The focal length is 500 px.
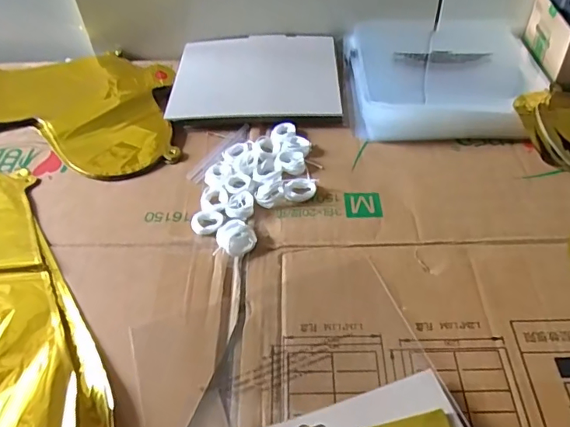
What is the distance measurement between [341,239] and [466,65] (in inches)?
12.35

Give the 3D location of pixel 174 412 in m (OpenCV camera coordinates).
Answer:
(-0.076, 0.136, 0.344)

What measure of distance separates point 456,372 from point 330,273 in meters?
0.121

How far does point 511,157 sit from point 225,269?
31.3cm

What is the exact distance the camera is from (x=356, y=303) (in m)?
0.398

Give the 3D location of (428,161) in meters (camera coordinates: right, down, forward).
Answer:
(0.146, -0.054, 0.513)

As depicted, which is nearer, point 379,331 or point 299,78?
point 379,331

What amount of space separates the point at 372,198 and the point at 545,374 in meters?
0.204

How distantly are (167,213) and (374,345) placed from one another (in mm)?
228

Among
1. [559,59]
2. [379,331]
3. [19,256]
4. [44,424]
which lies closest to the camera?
[44,424]

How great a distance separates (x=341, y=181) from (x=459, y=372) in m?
0.211

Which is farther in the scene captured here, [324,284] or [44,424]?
[324,284]

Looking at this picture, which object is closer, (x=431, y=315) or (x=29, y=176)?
(x=431, y=315)

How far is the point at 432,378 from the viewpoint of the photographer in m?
0.347

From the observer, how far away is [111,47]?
0.700 metres

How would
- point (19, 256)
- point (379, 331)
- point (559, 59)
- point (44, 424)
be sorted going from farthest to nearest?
point (559, 59), point (19, 256), point (379, 331), point (44, 424)

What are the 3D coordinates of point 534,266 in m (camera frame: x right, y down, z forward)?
(0.207, 0.044, 0.416)

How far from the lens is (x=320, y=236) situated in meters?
0.446

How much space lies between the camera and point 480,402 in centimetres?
34.4

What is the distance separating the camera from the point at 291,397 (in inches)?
13.79

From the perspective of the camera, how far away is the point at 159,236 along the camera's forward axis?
18.05 inches

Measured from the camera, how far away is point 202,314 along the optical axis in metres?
0.398

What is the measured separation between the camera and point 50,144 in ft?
1.826
